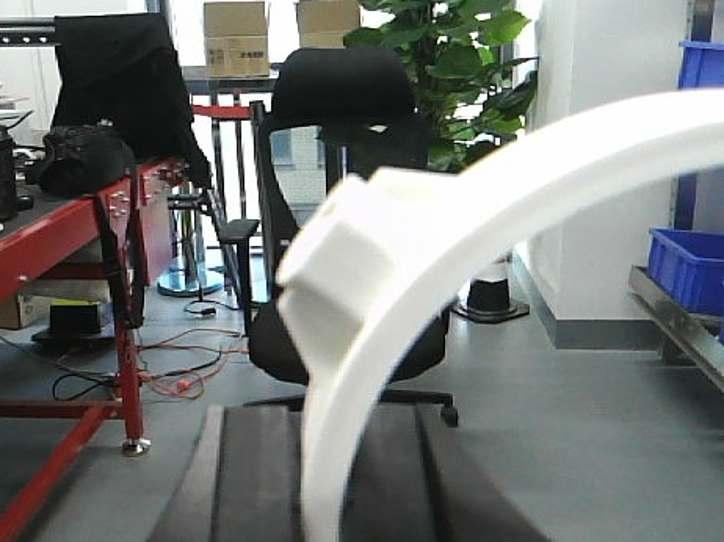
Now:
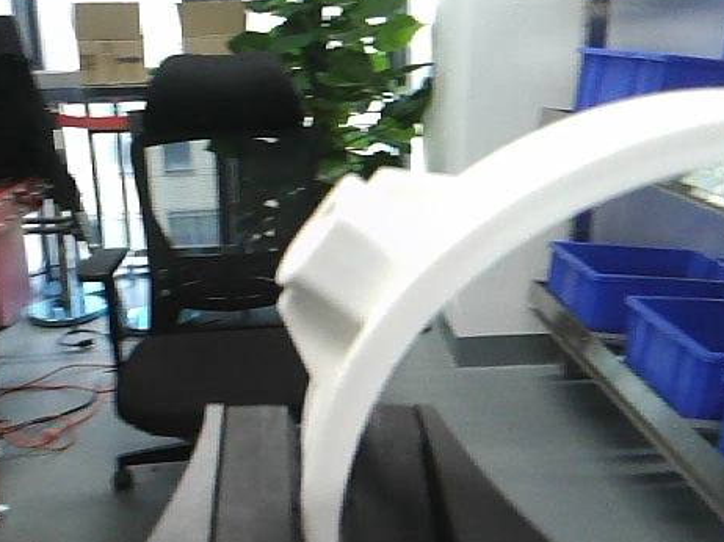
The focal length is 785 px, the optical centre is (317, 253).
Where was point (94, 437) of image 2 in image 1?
[219, 390]
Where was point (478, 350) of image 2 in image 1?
[577, 333]
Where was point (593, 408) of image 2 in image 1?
[687, 388]
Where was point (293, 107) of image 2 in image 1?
[407, 96]
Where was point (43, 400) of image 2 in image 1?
[174, 357]
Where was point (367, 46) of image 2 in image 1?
[474, 41]
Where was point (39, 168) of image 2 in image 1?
[181, 148]
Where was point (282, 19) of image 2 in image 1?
[392, 16]
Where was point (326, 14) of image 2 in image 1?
[436, 11]
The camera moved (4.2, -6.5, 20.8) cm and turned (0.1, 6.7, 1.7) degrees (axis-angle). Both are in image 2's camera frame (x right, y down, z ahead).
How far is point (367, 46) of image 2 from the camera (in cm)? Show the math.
In image 1: (474, 41)
Lens distortion: small
Corrected for the turn = (474, 41) rotated by (-0.1, -6.7, -1.7) degrees = (374, 43)
Disparity in x = 374 - 367 = 7 px, too small to triangulate
Depth: about 275.6 cm
